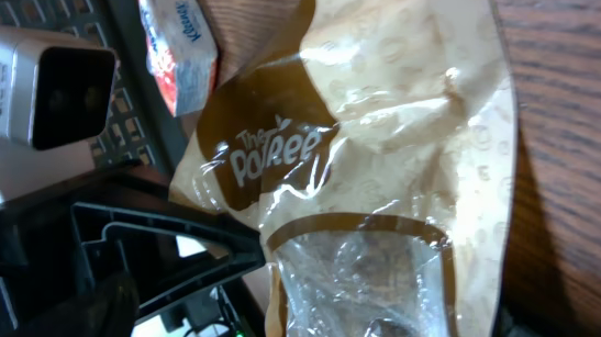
sideways move to the bag at [351, 152] (centimeters):
1.4 to the right
the bag at [351, 152] z-depth (centimeters):
8.6
Up/down (gripper camera) from the tool axis to the bag at [351, 152]:
up
